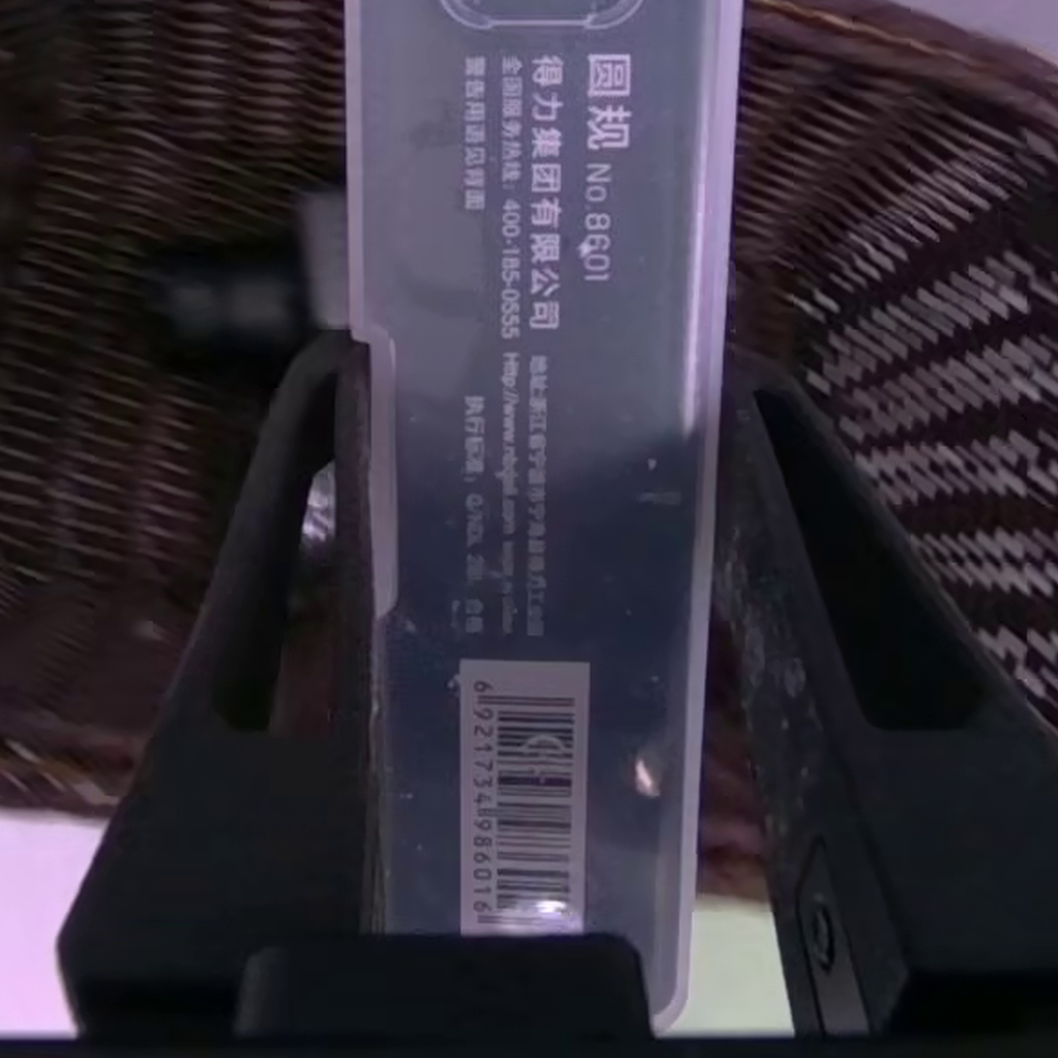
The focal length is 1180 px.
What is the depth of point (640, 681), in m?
0.145
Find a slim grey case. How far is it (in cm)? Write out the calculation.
Pixel: (536, 348)
Endpoints: (370, 397), (716, 397)
Size in pixels = 716 - 370 = 346 px
Real size ≈ 4.0 cm
Distance = focal length * real size / size in pixels = 1180 * 4.0 / 346 = 13.6 cm
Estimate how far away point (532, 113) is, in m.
0.131
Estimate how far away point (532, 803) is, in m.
0.149
